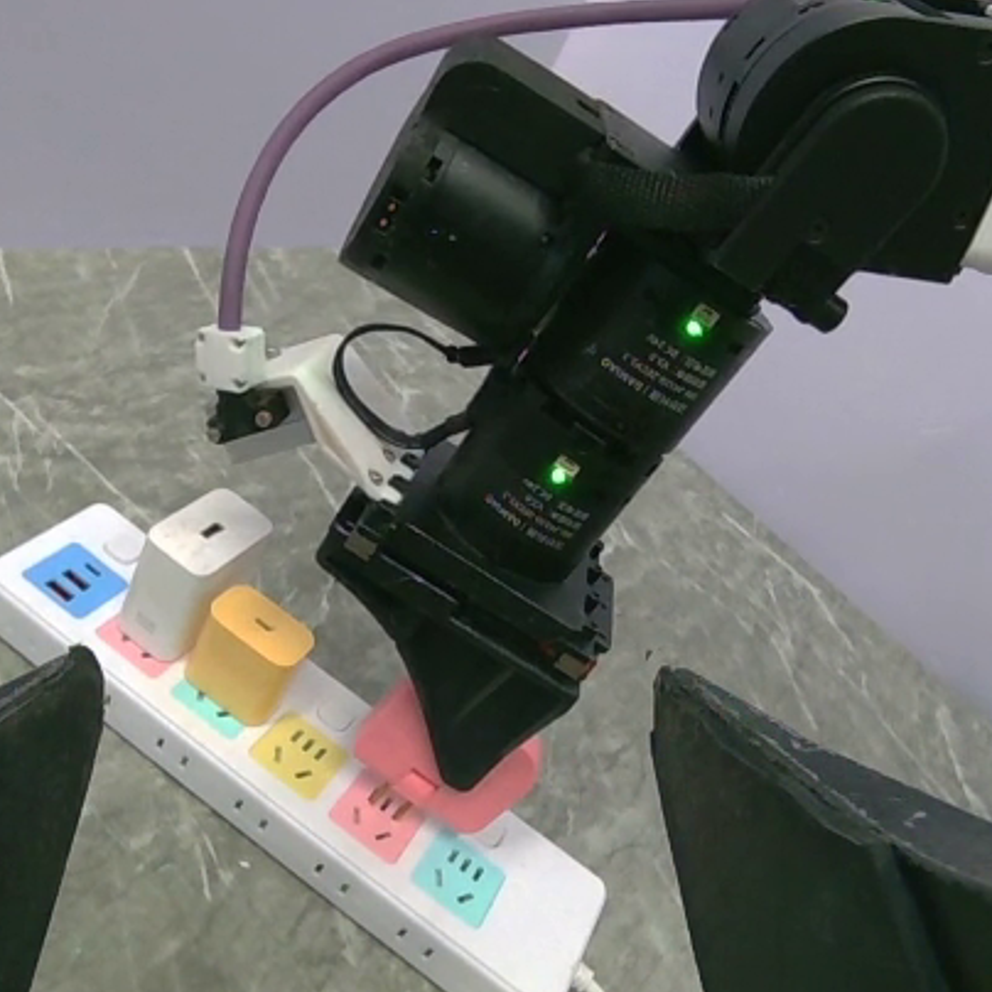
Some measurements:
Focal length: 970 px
measured fingertip distance to the white adapter near x=200, y=551	0.255 meters.
